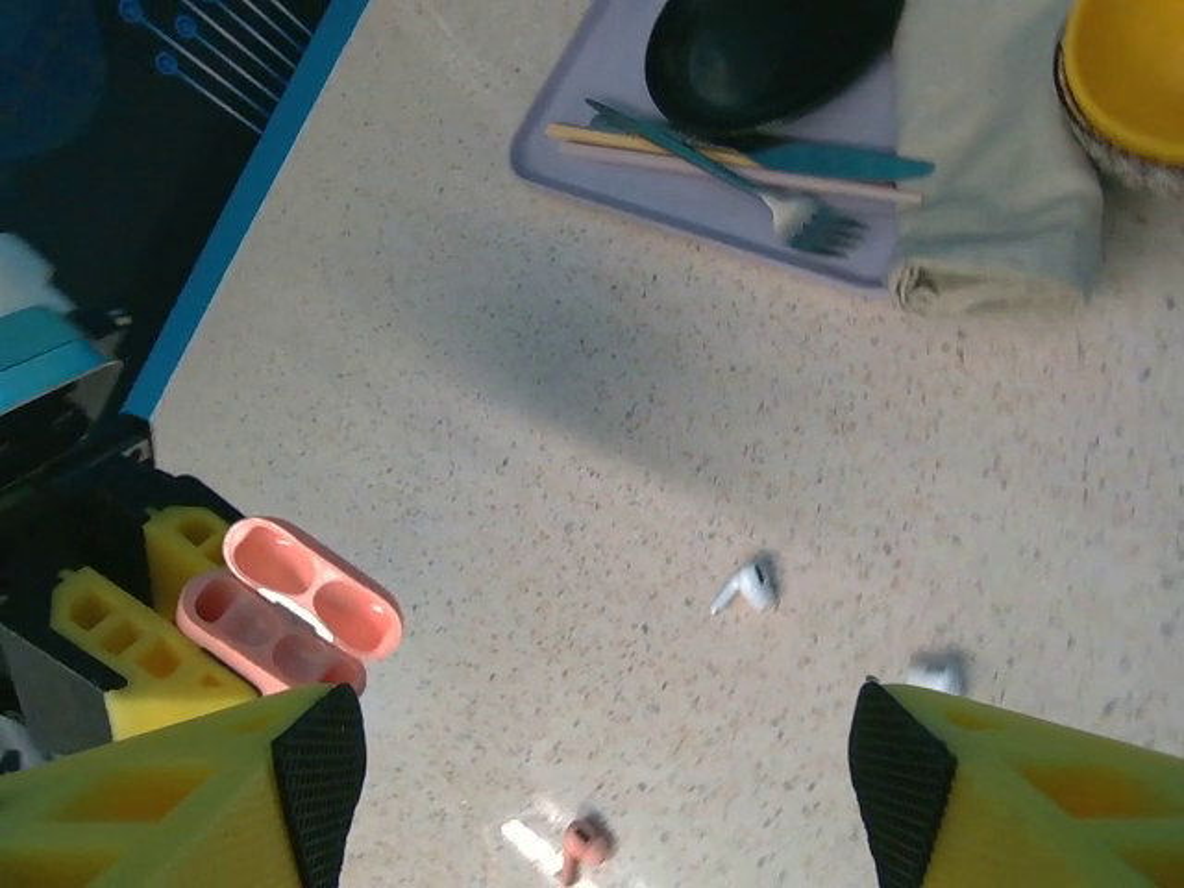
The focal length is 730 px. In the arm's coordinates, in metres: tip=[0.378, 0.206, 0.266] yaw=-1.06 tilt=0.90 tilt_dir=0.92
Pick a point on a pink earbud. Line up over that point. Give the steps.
Pink earbud: at (585, 844)
Going straight down, the gripper lands at: (871, 711)
Offset right in the picture: about -0.135 m
Offset up in the picture: about -0.059 m
Picture right, in the arm's axes = (cos(yaw), sin(yaw)) = (cos(-1.06), sin(-1.06)) = (0.489, -0.872)
Picture up, in the arm's axes = (-sin(yaw), cos(yaw)) = (0.872, 0.489)
Move = offset right * picture right + offset up * picture up = -0.135 * (0.489, -0.872) + (-0.059) * (0.872, 0.489) = (-0.117, 0.089) m
Target = tip + move = (0.378, 0.206) + (-0.117, 0.089) = (0.261, 0.295) m
Distance to move = sqrt((-0.117)^2 + 0.089^2) = 0.147 m
Lined up before moving (within 0.02 m)? 0.147 >= 0.02, so no
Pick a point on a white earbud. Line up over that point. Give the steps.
White earbud: at (748, 585)
Going straight down, the gripper lands at: (871, 711)
Offset right in the picture: about -0.046 m
Offset up in the picture: about 0.055 m
Picture right, in the arm's axes = (cos(yaw), sin(yaw)) = (cos(-1.06), sin(-1.06)) = (0.489, -0.872)
Picture up, in the arm's axes = (-sin(yaw), cos(yaw)) = (0.872, 0.489)
Move = offset right * picture right + offset up * picture up = -0.046 * (0.489, -0.872) + 0.055 * (0.872, 0.489) = (0.025, 0.067) m
Target = tip + move = (0.378, 0.206) + (0.025, 0.067) = (0.403, 0.273) m
Distance to move = sqrt(0.025^2 + 0.067^2) = 0.072 m
Lined up before moving (within 0.02 m)? 0.072 >= 0.02, so no
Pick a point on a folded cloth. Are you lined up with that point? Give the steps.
Folded cloth: at (983, 178)
Going straight down, the gripper lands at: (871, 711)
Offset right in the picture: about 0.081 m
Offset up in the picture: about 0.224 m
Picture right, in the arm's axes = (cos(yaw), sin(yaw)) = (cos(-1.06), sin(-1.06)) = (0.489, -0.872)
Picture up, in the arm's axes = (-sin(yaw), cos(yaw)) = (0.872, 0.489)
Move = offset right * picture right + offset up * picture up = 0.081 * (0.489, -0.872) + 0.224 * (0.872, 0.489) = (0.235, 0.039) m
Target = tip + move = (0.378, 0.206) + (0.235, 0.039) = (0.613, 0.245) m
Distance to move = sqrt(0.235^2 + 0.039^2) = 0.238 m
Lined up (within 0.02 m)? 0.238 >= 0.02, so no
